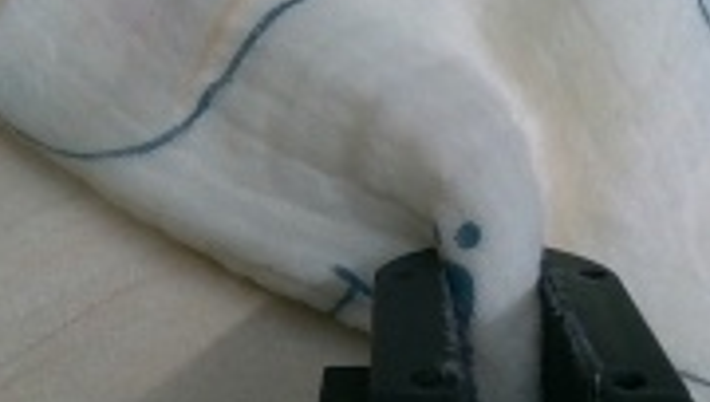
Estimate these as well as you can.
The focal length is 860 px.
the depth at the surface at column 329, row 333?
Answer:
10.7 cm.
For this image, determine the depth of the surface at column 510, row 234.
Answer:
8.9 cm.
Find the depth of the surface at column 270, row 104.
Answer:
9.5 cm.
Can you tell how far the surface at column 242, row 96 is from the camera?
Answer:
9.5 cm.
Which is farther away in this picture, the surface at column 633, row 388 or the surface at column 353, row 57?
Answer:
The surface at column 353, row 57.
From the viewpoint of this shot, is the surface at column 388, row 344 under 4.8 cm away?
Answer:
No.
